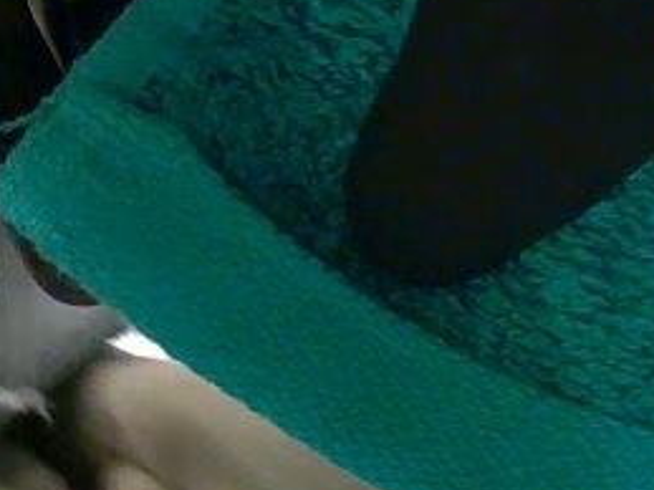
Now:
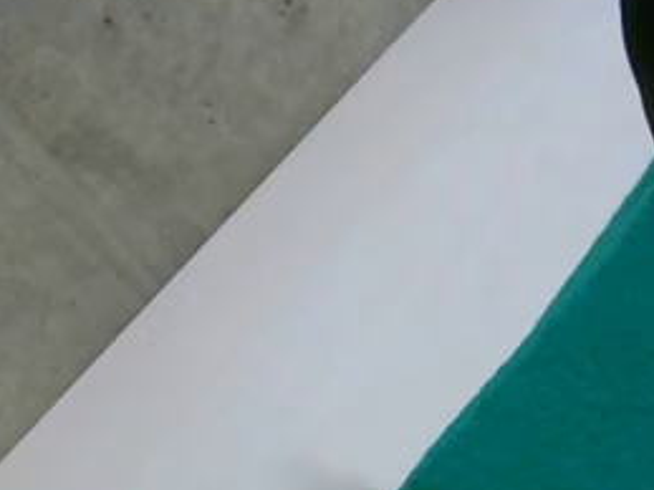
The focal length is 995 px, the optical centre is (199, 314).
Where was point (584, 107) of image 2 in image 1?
out of view
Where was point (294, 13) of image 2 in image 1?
out of view
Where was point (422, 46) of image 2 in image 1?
out of view
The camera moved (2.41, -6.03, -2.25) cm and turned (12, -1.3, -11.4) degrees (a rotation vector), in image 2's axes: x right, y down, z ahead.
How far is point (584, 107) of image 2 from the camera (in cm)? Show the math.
Same point in image 1: out of view, so can't triangulate
Depth ≈ 44.3 cm
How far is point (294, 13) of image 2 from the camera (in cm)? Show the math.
Same point in image 1: out of view, so can't triangulate
Depth ≈ 70.5 cm
